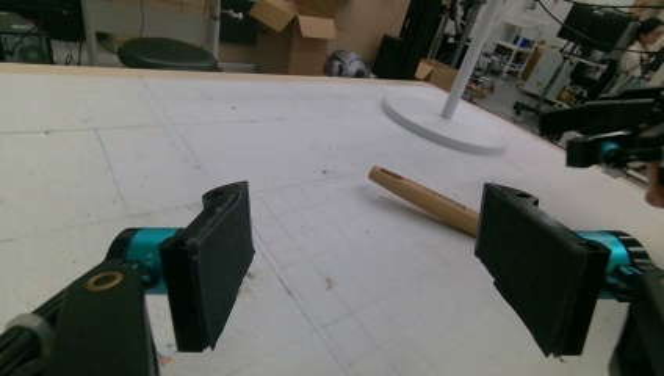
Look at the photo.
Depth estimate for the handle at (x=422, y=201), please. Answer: 296 mm
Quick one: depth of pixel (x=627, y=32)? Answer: 2841 mm
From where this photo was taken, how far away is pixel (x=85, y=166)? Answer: 251 mm
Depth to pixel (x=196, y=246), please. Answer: 67 mm
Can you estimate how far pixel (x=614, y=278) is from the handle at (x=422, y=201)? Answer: 229 mm
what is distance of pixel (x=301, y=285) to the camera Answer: 208 mm
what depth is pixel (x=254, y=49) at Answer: 2595 mm
